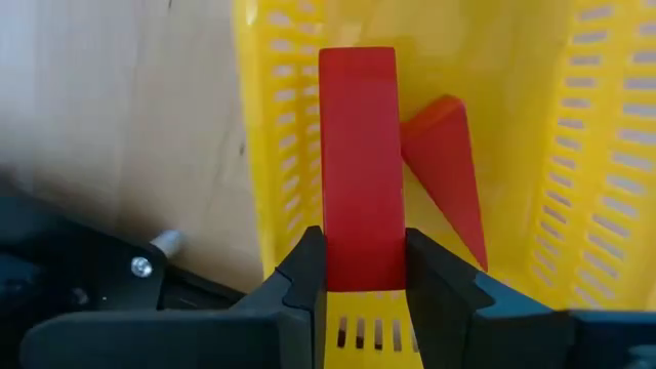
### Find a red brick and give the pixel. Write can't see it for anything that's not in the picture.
(x=359, y=165)

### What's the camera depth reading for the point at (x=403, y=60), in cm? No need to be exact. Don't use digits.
thirteen centimetres

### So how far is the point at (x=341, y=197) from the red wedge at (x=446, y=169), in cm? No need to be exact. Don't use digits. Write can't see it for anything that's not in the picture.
five centimetres

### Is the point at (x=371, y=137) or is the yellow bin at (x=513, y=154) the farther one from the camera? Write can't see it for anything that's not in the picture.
the yellow bin at (x=513, y=154)

